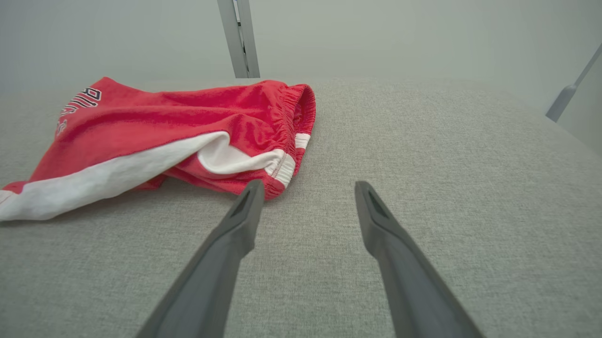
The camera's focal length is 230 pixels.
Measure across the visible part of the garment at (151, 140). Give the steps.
Physical size ≈ 21.4 cm
Edge pixels: (47, 150), (312, 126)
Size in pixels = √((312 - 47)² + (150 - 126)²) = 266 px
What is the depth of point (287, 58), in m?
0.639
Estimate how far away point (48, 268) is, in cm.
15.1
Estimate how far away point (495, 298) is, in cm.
13.1
